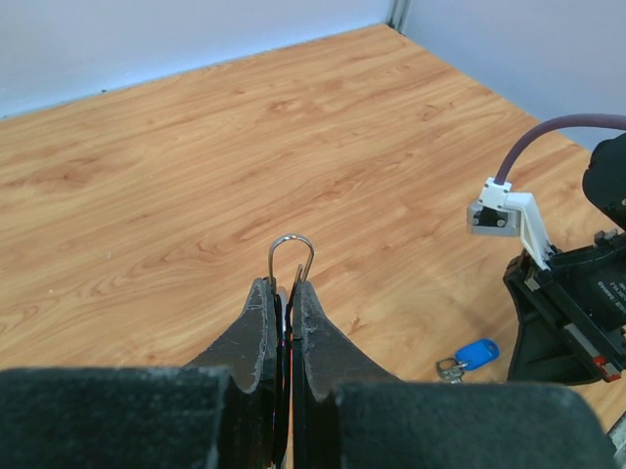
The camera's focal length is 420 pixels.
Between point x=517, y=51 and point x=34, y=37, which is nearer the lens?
point x=34, y=37
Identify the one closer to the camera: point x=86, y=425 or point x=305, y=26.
point x=86, y=425
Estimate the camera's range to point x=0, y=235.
about 43.1 cm
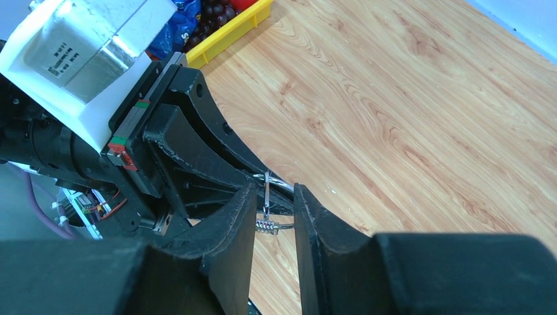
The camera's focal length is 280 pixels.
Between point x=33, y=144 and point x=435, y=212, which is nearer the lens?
point x=33, y=144
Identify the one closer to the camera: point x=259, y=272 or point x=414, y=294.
point x=414, y=294
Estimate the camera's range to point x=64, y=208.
about 46.3 cm
